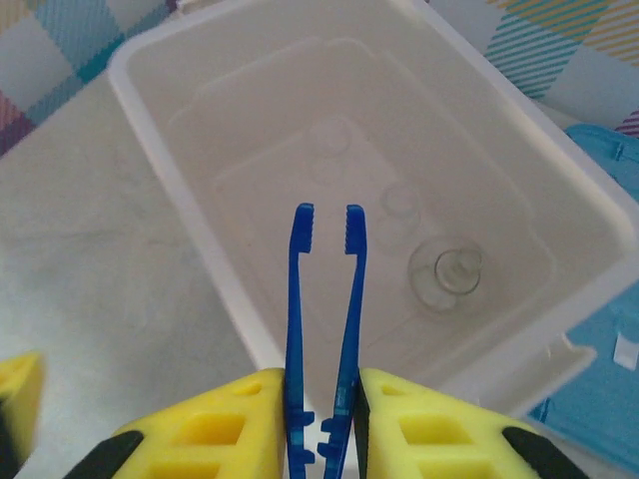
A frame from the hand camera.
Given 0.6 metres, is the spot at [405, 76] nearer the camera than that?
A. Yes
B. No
A. Yes

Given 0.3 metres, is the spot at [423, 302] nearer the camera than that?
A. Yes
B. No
B. No

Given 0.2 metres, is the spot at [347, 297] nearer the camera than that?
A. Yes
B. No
B. No

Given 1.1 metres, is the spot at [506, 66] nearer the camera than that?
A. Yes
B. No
A. Yes

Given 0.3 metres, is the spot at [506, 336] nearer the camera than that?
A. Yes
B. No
A. Yes

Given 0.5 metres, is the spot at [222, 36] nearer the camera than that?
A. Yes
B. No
A. Yes

